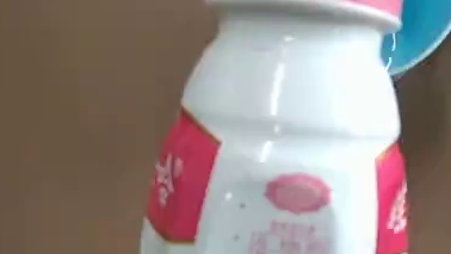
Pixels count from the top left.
The overall length of the red-and-white label at x=184, y=167 works out to 2.3 centimetres.
